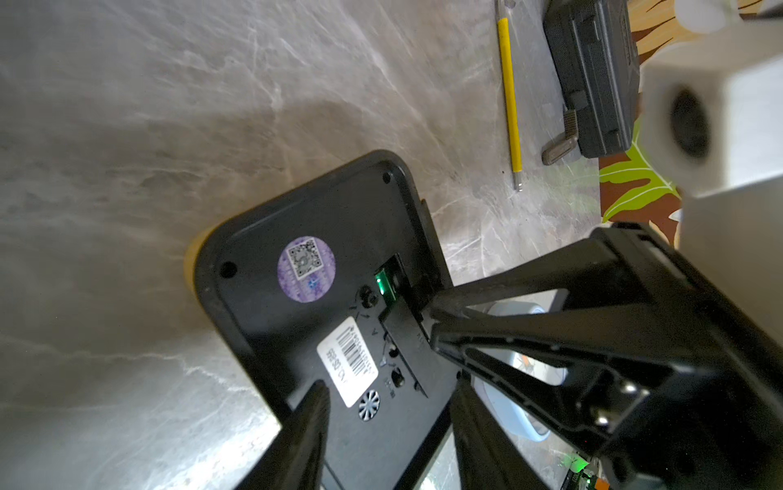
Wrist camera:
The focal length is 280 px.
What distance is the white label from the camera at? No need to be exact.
114 millimeters.
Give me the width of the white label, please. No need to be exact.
19 millimeters.
